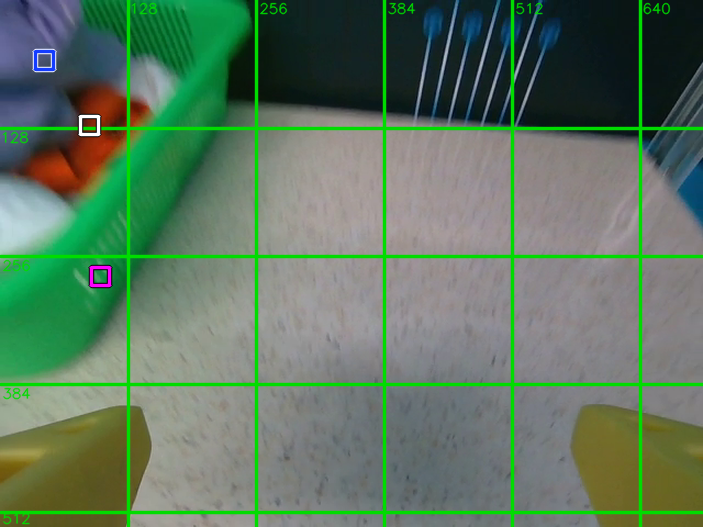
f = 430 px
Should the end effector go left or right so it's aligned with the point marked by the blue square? Left
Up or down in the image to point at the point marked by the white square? Up
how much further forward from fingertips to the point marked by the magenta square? 13.3 cm
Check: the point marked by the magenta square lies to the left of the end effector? Yes
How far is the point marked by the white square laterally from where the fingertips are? 17.7 cm to the left
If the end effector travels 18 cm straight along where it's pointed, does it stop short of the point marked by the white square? Yes
